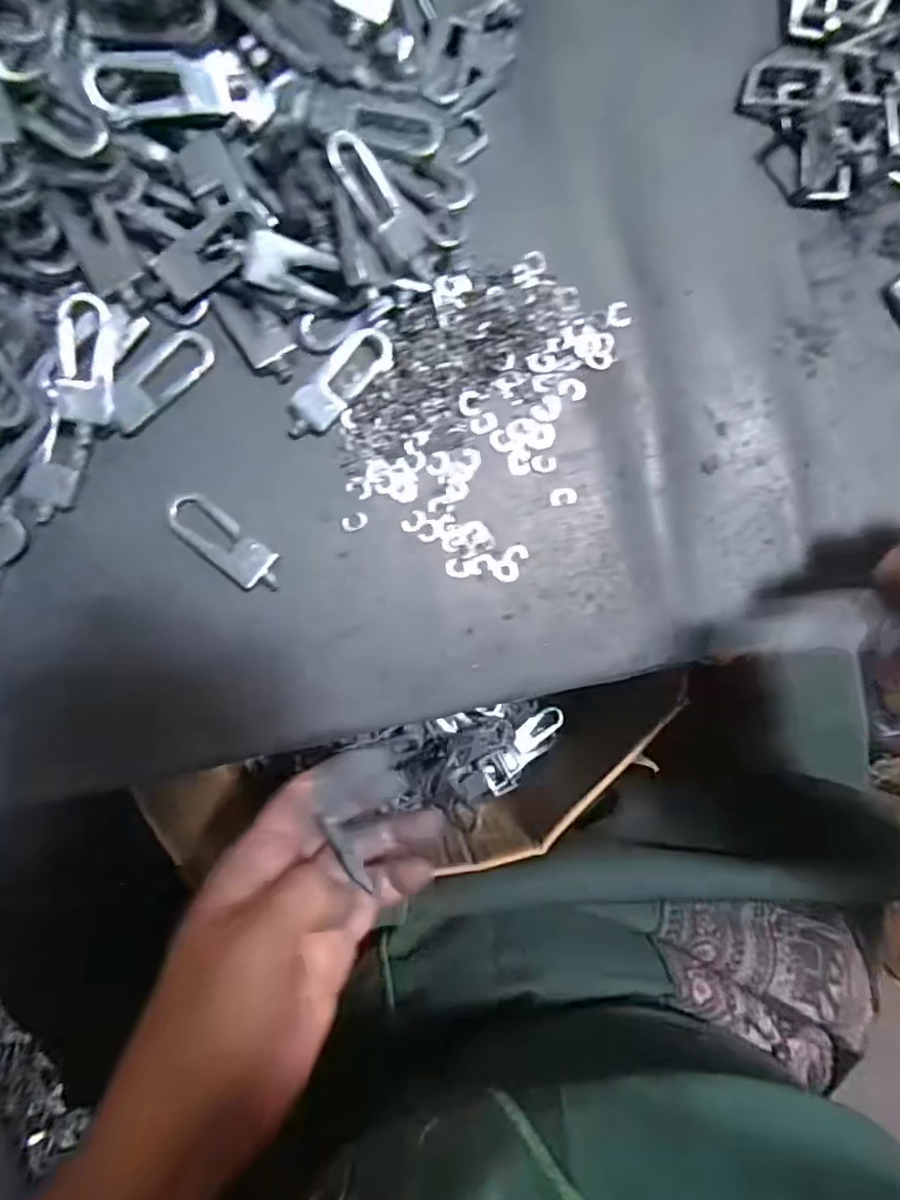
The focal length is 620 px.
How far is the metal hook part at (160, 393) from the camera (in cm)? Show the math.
Endpoints: (111, 424), (209, 340)
Physical size ≈ 4.2 cm
Size in pixels = √((209 - 111)² + (424 - 340)²) = 129 px
Distance from the camera = focal length × physical size / size in pixels = 620 × 4.2 / 129 = 20.2 cm
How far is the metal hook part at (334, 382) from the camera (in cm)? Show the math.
Endpoints: (387, 335), (289, 434)
Physical size ≈ 4.6 cm
Size in pixels = √((387 - 289)² + (434 - 335)²) = 139 px
Distance from the camera = focal length × physical size / size in pixels = 620 × 4.6 / 139 = 20.5 cm
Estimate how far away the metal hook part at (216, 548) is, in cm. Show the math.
Endpoints: (170, 503), (277, 588)
Physical size ≈ 4.5 cm
Size in pixels = √((277 - 170)² + (588 - 503)²) = 137 px
Distance from the camera = focal length × physical size / size in pixels = 620 × 4.5 / 137 = 20.4 cm
